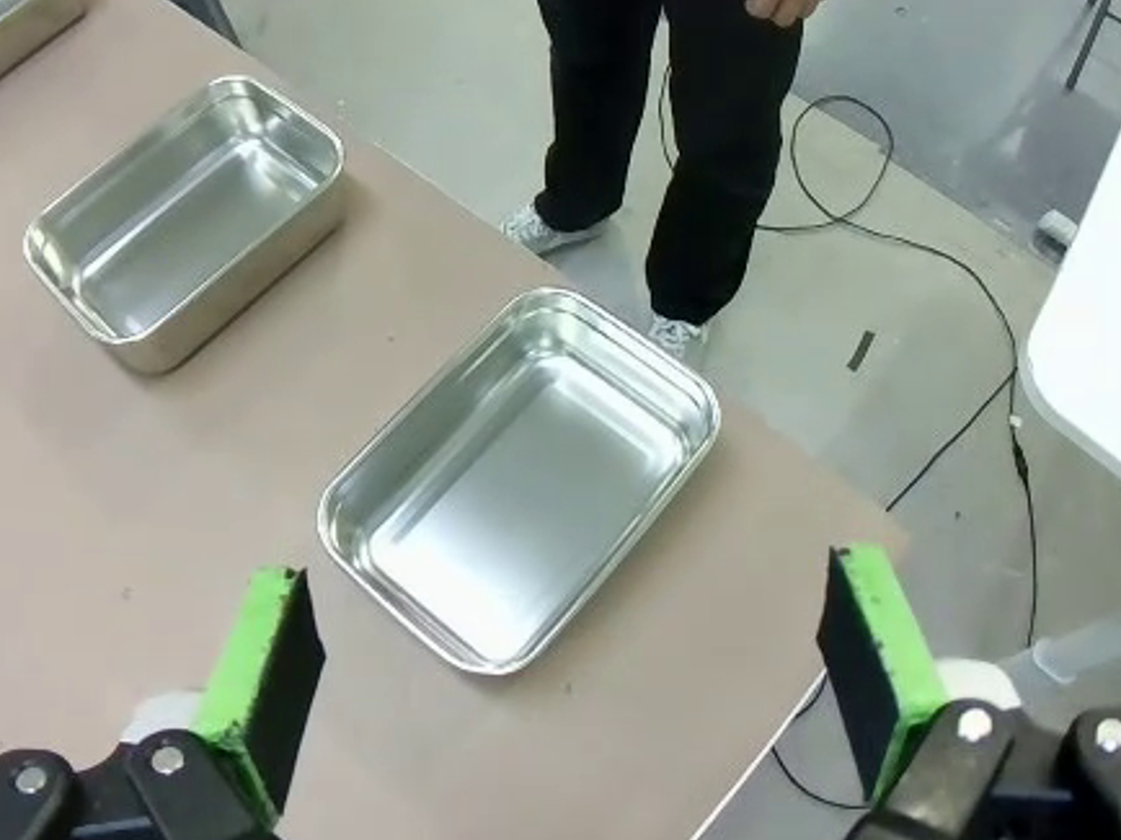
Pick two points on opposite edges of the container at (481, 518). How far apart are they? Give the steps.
True span ≈ 18.7 cm
Opposite edges: (396, 613), (641, 337)
Apparent span = √((641 - 396)² + (613 - 337)²) = 369 px
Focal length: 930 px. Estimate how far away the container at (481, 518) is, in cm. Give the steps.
Distance = focal length × true span / apparent span = 930 × 18.7 / 369 = 47.1 cm
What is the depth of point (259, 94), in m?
0.57
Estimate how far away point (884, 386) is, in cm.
150.7
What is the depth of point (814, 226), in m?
1.67
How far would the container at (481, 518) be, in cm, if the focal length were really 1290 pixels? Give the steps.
Distance = focal length × true span / apparent span = 1290 × 18.7 / 369 = 65.4 cm
